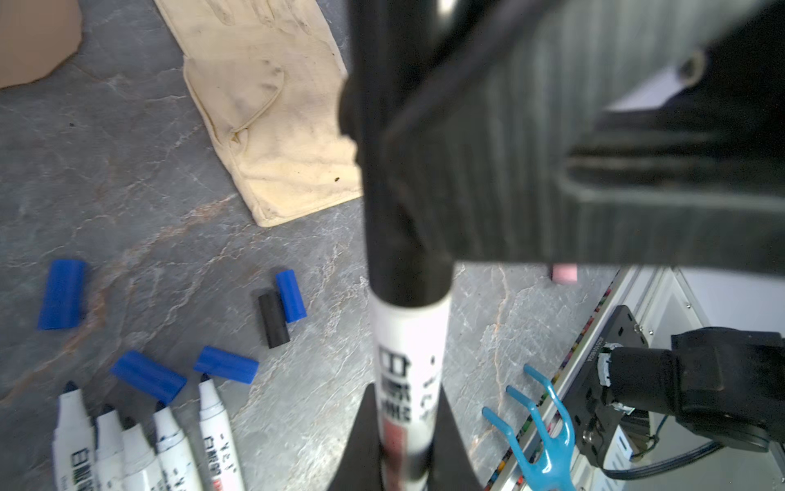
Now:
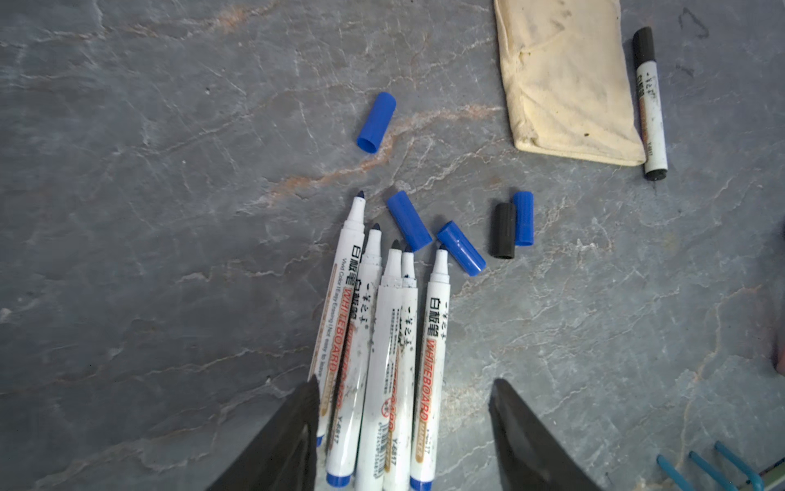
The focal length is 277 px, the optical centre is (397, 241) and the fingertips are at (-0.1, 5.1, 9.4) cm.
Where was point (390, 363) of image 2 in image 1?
out of view
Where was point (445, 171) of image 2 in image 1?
[188, 292]
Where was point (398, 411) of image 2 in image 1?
out of view
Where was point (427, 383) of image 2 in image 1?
out of view
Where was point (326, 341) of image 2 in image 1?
out of view
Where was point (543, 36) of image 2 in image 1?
[255, 106]
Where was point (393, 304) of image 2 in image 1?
[145, 488]
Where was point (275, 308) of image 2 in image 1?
out of view
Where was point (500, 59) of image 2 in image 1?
[214, 147]
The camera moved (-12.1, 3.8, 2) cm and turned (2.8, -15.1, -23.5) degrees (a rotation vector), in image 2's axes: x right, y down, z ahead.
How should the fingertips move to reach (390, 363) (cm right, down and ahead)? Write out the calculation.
In image 1: out of view, so can't triangulate
Depth ≈ 14.4 cm
Right of the camera ≈ -0.4 cm
Down from the camera ≈ 5.9 cm
From the fingertips = (right, down, depth) - fingertips = (-0.4, 5.9, 14.4) - (-0.1, 5.1, 9.4) = (-0.3, 0.8, 5.0) cm
Is that point where the fingertips would close? no
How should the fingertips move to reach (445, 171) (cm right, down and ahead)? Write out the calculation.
In image 1: (188, 292)
Lens distortion: small
Corrected for the turn = (188, 292) rotated by (-2.8, 15.1, 23.5) degrees = (279, 235)
Parallax in x = 279 - 445 = -166 px
Pixels from centre = 279 - 397 = -118 px
Depth = (focal length · move right - pixels from centre · move ahead) / parallax = (277 · (-12.1) - (-118) · 2) / (-166) = (-3351.7 - (-236)) / (-166) = -3115.7 / (-166) = 18.8 cm
Right of the camera ≈ 3.2 cm
Down from the camera ≈ -4.4 cm
From the fingertips = (right, down, depth) - fingertips = (3.2, -4.4, 18.8) - (-0.1, 5.1, 9.4) = (3.3, -9.5, 9.4) cm
Is that point where the fingertips would close? no
